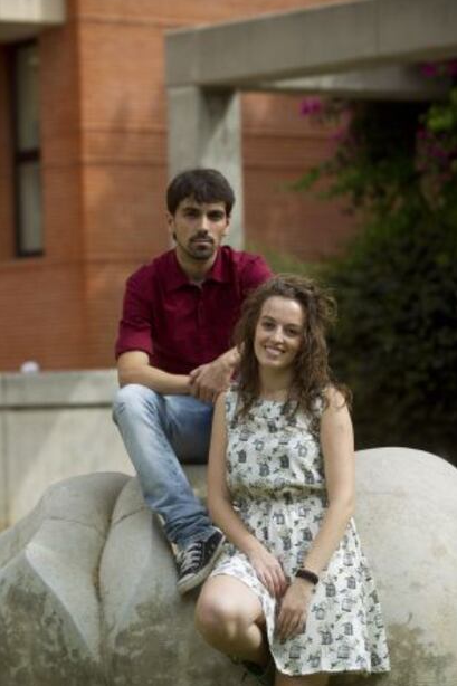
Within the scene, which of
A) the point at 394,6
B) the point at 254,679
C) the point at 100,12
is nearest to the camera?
the point at 254,679

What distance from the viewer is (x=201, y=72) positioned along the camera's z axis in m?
16.6

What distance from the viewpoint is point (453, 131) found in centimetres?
1722

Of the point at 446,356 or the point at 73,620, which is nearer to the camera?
the point at 73,620

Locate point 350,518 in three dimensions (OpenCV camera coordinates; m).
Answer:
(0.43, 0.63, 7.73)

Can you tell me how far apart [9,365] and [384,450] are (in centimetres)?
1456

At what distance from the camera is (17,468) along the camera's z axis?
15.6 meters

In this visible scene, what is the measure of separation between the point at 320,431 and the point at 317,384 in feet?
0.61

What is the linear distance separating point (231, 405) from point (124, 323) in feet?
3.04

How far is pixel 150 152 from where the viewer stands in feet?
73.6

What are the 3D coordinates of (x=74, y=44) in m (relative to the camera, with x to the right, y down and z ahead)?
(-1.55, -3.01, 21.87)

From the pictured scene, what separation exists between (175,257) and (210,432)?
2.42 ft

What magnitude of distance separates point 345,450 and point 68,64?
48.3 feet

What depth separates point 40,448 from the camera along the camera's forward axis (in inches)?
616

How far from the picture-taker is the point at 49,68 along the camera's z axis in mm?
22265

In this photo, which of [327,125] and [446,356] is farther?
[327,125]

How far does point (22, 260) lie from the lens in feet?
75.5

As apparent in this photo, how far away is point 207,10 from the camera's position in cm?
2270

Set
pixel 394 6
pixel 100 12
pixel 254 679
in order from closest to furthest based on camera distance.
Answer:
pixel 254 679 → pixel 394 6 → pixel 100 12

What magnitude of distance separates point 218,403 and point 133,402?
0.44 meters

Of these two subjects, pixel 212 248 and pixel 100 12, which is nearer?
pixel 212 248

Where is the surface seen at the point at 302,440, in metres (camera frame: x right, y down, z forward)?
(0.26, 0.35, 7.81)

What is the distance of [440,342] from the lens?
1520 cm
